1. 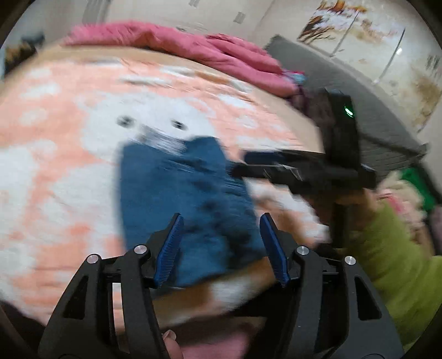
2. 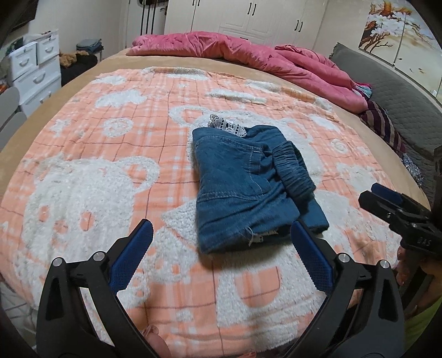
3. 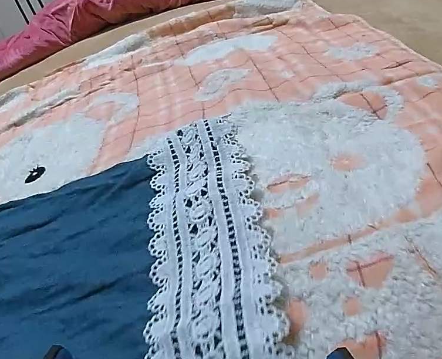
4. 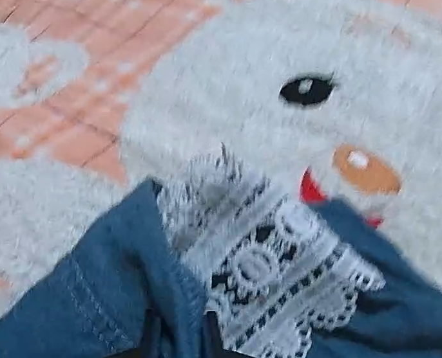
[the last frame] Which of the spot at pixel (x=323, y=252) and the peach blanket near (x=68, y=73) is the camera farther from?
The peach blanket near (x=68, y=73) is the more distant one.
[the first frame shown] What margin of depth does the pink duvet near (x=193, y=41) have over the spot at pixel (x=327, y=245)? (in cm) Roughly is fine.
Something like 49 cm.
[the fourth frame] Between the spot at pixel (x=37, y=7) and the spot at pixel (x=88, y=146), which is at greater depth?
The farther one is the spot at pixel (x=37, y=7).
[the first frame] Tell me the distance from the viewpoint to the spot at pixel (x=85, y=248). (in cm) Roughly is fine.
Roughly 13 cm from the viewpoint.
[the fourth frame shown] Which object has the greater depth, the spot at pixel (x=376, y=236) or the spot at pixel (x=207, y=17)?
The spot at pixel (x=207, y=17) is deeper.
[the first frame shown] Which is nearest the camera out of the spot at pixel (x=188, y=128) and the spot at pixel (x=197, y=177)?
The spot at pixel (x=197, y=177), I think.
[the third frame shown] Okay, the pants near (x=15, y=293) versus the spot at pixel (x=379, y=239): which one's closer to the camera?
The spot at pixel (x=379, y=239) is closer.
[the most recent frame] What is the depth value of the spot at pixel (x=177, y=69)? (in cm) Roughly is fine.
23 cm from the camera.
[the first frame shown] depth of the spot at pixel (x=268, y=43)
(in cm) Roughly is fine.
Somewhere near 171 cm.
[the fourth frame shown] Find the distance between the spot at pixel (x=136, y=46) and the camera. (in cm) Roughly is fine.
That's 25 cm.
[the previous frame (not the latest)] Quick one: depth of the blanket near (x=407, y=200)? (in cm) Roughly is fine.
19 cm.
